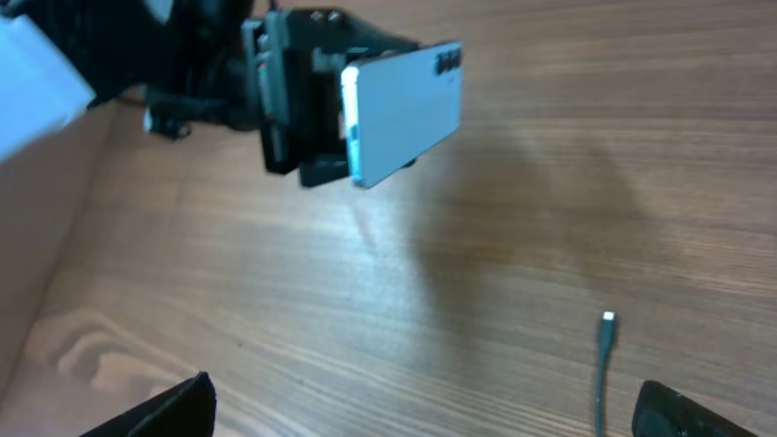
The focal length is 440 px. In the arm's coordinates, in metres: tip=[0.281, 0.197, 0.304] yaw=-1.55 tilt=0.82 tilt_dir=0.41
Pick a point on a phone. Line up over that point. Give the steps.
Phone: pixel (403, 86)
Going straight down, the gripper lands at: (565, 389)
Error right in the image: about -0.060 m
Error up in the image: about 0.175 m
Image right, in the arm's axes = (cos(yaw), sin(yaw)) = (cos(-1.55), sin(-1.55)) = (0.021, -1.000)
Image up, in the arm's axes = (-sin(yaw), cos(yaw)) = (1.000, 0.021)
Move = error right * image right + error up * image up = -0.060 * (0.021, -1.000) + 0.175 * (1.000, 0.021) = (0.174, 0.064) m
New position = tip + move = (0.281, 0.197) + (0.174, 0.064) = (0.455, 0.261) m
Length of the move = sqrt(0.174^2 + 0.064^2) = 0.185 m
Lined up already (within 0.02 m)? 0.185 >= 0.02, so no
